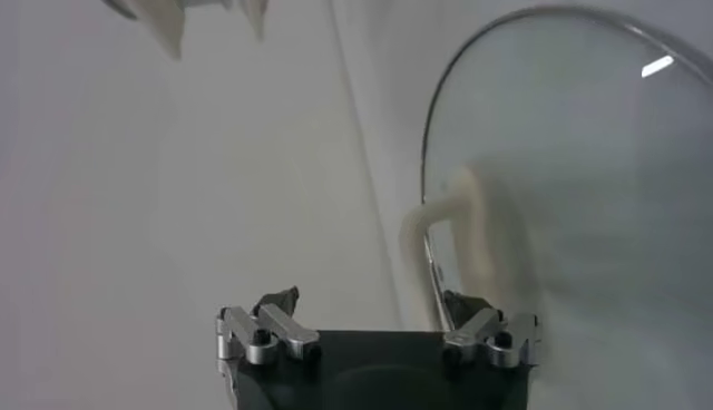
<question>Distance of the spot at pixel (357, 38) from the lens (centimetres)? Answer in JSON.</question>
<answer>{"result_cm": 47}</answer>
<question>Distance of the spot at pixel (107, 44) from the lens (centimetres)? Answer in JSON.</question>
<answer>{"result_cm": 53}</answer>
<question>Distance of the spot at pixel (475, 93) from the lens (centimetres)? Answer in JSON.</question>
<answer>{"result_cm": 25}</answer>
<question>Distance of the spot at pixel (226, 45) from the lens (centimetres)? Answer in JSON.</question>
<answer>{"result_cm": 56}</answer>
